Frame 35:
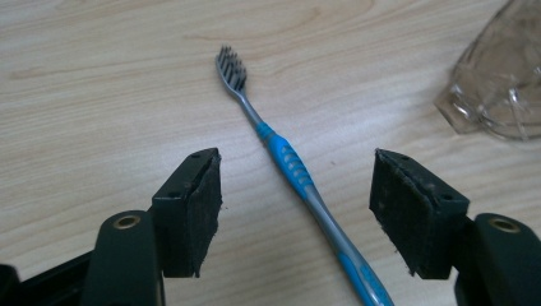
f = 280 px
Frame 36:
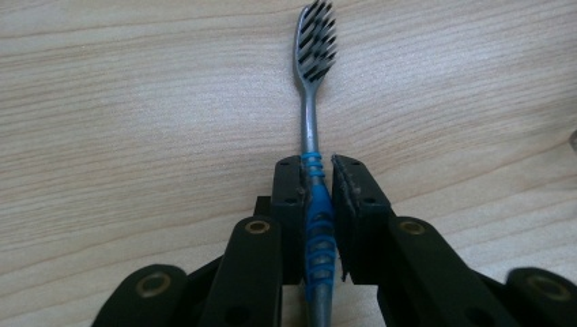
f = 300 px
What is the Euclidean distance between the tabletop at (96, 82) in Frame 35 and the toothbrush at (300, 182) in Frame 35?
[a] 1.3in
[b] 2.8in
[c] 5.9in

[c] 5.9in

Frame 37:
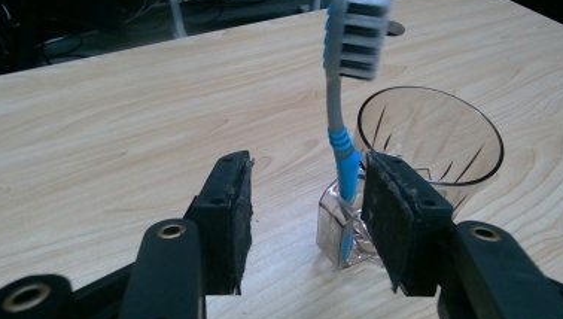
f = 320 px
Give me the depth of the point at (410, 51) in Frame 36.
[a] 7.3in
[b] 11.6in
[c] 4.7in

[c] 4.7in

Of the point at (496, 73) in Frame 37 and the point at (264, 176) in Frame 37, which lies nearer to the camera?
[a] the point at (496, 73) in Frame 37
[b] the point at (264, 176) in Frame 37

[b] the point at (264, 176) in Frame 37

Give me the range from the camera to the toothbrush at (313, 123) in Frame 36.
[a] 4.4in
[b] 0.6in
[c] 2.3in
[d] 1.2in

[a] 4.4in

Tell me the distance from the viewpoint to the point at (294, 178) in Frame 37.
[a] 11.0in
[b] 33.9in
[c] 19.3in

[a] 11.0in

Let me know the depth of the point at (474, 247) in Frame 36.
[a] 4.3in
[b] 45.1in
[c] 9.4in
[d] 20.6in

[a] 4.3in

